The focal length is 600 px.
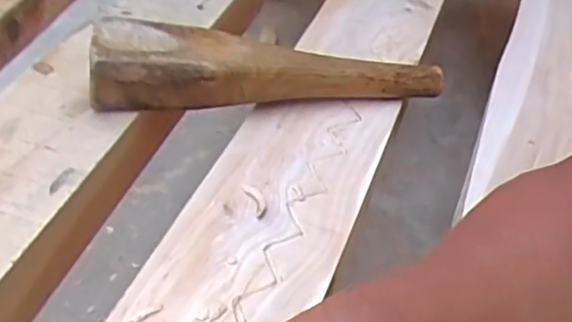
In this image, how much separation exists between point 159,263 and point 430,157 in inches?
48.95

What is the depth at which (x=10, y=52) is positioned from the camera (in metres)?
0.548

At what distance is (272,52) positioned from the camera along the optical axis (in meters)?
0.451

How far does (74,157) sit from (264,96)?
5.75 inches

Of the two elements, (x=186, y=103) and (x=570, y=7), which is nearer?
(x=186, y=103)

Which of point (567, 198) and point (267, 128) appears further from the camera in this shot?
point (267, 128)

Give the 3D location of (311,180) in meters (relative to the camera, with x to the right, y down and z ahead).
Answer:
(0.018, 0.014, 0.416)

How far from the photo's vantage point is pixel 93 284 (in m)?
1.022

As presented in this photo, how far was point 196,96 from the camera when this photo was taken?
0.431 meters

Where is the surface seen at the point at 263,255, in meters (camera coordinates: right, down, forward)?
(-0.014, 0.057, 0.363)

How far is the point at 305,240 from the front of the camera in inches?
14.86

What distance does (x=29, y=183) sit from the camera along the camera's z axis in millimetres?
374

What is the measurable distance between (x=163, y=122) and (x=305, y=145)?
0.349ft

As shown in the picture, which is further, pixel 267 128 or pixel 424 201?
pixel 424 201

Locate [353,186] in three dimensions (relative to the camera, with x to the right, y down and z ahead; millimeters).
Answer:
(47, 18, 422)

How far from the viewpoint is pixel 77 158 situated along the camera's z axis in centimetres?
39.5

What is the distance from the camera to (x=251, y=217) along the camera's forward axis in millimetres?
383

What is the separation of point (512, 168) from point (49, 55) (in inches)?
14.73

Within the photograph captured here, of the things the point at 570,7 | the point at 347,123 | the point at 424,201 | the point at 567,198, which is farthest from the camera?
the point at 424,201

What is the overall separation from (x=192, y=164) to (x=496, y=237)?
1.138 meters

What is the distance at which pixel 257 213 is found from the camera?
0.385m

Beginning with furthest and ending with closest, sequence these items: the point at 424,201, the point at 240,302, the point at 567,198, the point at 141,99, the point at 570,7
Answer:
the point at 424,201, the point at 570,7, the point at 141,99, the point at 240,302, the point at 567,198

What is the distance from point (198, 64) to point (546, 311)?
11.03 inches
